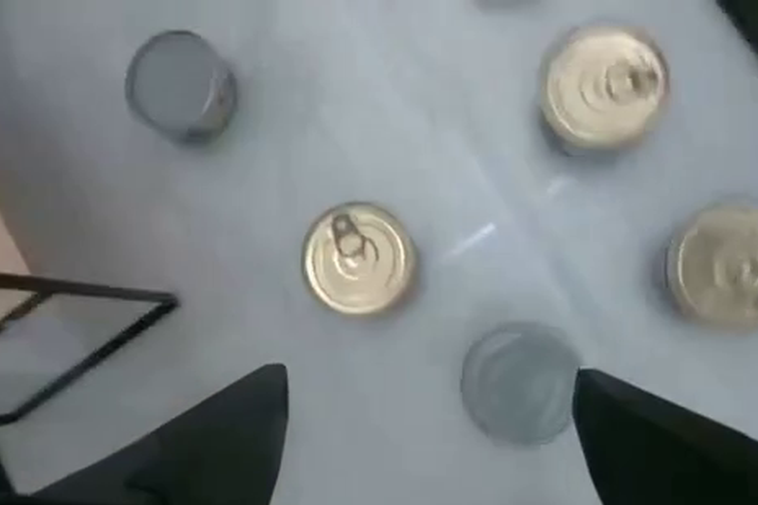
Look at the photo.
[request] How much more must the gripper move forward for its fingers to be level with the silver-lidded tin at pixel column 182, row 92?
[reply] 372mm
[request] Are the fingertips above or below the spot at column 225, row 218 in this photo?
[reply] Below
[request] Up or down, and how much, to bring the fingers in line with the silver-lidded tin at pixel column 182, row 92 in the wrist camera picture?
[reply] Up 61mm
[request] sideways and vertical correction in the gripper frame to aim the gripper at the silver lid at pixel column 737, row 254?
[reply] Right 222mm, down 40mm
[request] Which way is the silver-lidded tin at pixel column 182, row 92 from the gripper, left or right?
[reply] Left
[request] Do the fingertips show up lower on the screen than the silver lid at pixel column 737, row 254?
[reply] Yes
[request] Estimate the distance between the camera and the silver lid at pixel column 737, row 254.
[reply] 346mm
